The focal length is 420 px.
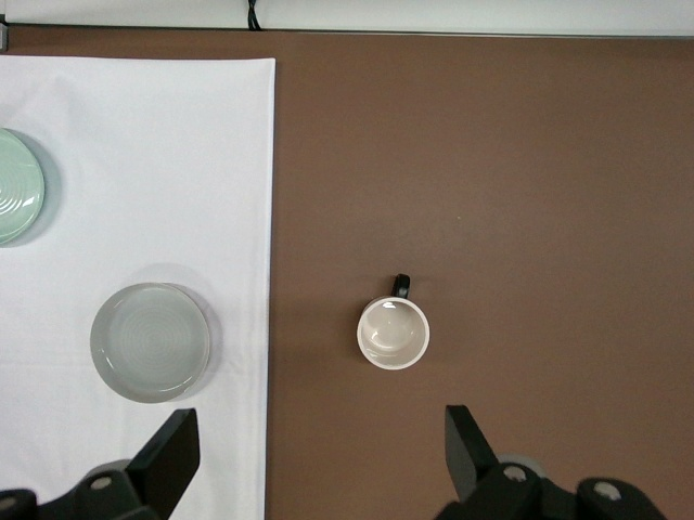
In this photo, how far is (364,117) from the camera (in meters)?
0.64

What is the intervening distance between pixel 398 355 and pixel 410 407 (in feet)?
0.29

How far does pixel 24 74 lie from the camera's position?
65.4cm

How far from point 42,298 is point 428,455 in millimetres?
650

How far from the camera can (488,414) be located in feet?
2.07

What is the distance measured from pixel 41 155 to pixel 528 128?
75.5 cm

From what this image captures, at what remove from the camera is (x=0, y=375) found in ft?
2.16

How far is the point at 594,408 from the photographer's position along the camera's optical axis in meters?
0.63

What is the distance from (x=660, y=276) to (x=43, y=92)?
99.0cm

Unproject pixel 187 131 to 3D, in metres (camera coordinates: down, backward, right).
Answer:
(-0.202, -0.646, -0.252)

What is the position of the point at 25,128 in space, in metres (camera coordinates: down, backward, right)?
(-0.210, -0.655, -0.511)

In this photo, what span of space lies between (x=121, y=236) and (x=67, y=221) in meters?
0.09

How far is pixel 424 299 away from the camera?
2.085 feet

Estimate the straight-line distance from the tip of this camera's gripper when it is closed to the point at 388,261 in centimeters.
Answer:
48.2

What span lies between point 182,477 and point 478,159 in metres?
0.60

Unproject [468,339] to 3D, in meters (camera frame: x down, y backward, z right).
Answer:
(0.118, -0.633, 0.180)

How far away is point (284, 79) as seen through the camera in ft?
2.10

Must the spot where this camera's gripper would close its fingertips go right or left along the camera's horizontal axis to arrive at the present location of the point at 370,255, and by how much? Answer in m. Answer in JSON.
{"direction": "right", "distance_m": 0.042}

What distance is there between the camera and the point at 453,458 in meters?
0.14

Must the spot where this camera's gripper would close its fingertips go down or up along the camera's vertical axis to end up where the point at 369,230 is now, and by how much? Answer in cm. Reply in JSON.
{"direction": "up", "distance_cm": 10.8}

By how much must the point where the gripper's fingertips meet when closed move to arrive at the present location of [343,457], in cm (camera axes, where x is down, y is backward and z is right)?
(24.1, -47.6, 0.1)

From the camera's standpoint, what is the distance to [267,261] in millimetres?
642
